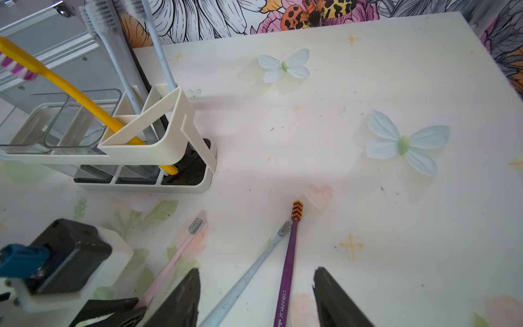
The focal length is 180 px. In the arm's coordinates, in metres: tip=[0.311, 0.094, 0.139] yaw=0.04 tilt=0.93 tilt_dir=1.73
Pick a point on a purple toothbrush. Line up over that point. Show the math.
Purple toothbrush: pixel (289, 266)
Going straight down, the gripper lands at: (275, 271)
Offset right in the image ≈ 0.016 m
Offset up in the image ≈ 0.006 m
Image right, in the arm's axes = (cos(yaw), sin(yaw)) = (cos(0.04), sin(0.04)) = (0.999, 0.040)
Image up, in the arm's axes = (-sin(yaw), cos(yaw)) = (-0.040, 0.999)
Move = offset right × image right + offset up × image up = 0.016 × (0.999, 0.040) + 0.006 × (-0.040, 0.999) = (0.016, 0.007) m
New position = tip + move = (0.311, 0.094) + (0.016, 0.007) = (0.327, 0.101) m
Distance to move = √(0.016² + 0.007²) = 0.017 m
Already lined up (within 0.02 m)? 0.017 < 0.02, so yes
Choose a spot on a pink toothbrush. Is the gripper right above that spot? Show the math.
Pink toothbrush: pixel (172, 260)
Going straight down, the gripper lands at: (275, 271)
Offset right in the image ≈ -0.133 m
Offset up in the image ≈ 0.010 m
Image right, in the arm's axes = (cos(yaw), sin(yaw)) = (cos(0.04), sin(0.04)) = (0.999, 0.040)
Image up, in the arm's axes = (-sin(yaw), cos(yaw)) = (-0.040, 0.999)
Move = offset right × image right + offset up × image up = -0.133 × (0.999, 0.040) + 0.010 × (-0.040, 0.999) = (-0.133, 0.005) m
New position = tip + move = (0.311, 0.094) + (-0.133, 0.005) = (0.178, 0.099) m
Distance to move = √((-0.133)² + 0.005²) = 0.133 m
Lined up (within 0.02 m)? 0.133 ≥ 0.02, so no
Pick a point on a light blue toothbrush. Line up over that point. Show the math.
Light blue toothbrush: pixel (248, 272)
Going straight down, the gripper lands at: (275, 271)
Offset right in the image ≈ -0.032 m
Offset up in the image ≈ -0.001 m
Image right, in the arm's axes = (cos(yaw), sin(yaw)) = (cos(0.04), sin(0.04)) = (0.999, 0.040)
Image up, in the arm's axes = (-sin(yaw), cos(yaw)) = (-0.040, 0.999)
Move = offset right × image right + offset up × image up = -0.032 × (0.999, 0.040) + (-0.001) × (-0.040, 0.999) = (-0.032, -0.002) m
New position = tip + move = (0.311, 0.094) + (-0.032, -0.002) = (0.279, 0.092) m
Distance to move = √((-0.032)² + (-0.002)²) = 0.032 m
Already lined up (within 0.02 m)? 0.032 ≥ 0.02, so no
